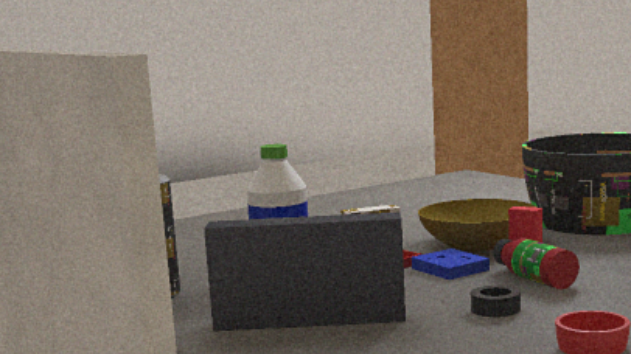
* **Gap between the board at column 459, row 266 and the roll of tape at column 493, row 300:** 10.3 centimetres
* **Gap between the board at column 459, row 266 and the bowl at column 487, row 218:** 2.0 centimetres
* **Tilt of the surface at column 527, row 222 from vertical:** 0 deg
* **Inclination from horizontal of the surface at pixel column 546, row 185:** 81 deg
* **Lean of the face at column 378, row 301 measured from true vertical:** 0 deg
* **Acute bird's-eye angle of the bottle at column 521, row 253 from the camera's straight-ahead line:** 26 deg
